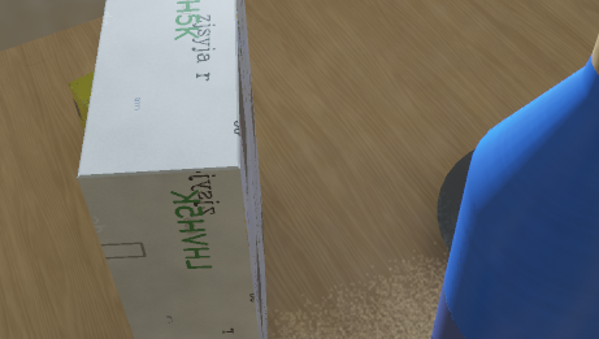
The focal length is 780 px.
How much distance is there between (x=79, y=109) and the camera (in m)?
0.614

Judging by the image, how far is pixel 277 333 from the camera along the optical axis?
528mm

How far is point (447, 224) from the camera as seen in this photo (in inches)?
22.20

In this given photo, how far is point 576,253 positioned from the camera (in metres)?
0.279

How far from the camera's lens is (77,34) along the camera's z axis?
2.408 feet

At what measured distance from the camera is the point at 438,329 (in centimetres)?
39.0

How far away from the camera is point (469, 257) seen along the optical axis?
0.322 metres

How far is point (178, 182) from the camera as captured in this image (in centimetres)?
25.8

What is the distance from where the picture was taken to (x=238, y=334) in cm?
34.0
